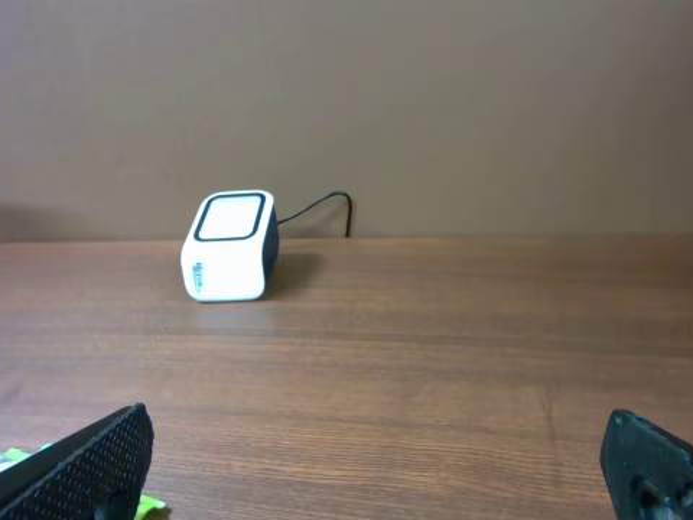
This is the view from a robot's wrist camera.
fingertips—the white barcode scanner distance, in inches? About 17.0 inches.
